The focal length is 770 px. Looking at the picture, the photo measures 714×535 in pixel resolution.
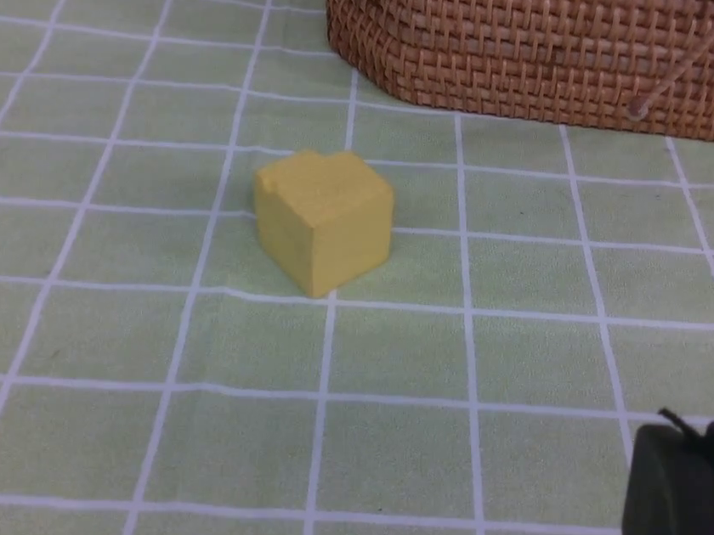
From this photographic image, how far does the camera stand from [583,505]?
216 mm

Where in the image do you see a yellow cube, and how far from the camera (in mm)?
(323, 220), 241 mm

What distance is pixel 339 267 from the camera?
26.0cm

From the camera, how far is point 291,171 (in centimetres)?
25.5

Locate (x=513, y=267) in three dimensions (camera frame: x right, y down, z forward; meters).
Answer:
(0.058, 0.000, 0.280)

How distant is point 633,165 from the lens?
0.326m

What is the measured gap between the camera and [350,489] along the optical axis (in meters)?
0.216

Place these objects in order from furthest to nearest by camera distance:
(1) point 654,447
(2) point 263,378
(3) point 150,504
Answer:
(2) point 263,378 > (3) point 150,504 > (1) point 654,447

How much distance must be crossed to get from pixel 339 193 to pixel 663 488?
16.9cm

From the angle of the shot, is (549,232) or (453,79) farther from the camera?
(453,79)

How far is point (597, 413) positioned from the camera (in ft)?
0.780

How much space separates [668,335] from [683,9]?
0.131 meters

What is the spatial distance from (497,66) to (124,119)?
0.518 feet

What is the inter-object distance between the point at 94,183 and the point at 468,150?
15.1 centimetres

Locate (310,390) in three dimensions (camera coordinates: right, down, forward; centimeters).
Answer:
(-1.4, 3.8, 23.8)

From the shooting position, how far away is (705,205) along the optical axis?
31.0 centimetres

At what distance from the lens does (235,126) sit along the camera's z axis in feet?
1.077

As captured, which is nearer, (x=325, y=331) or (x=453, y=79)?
(x=325, y=331)
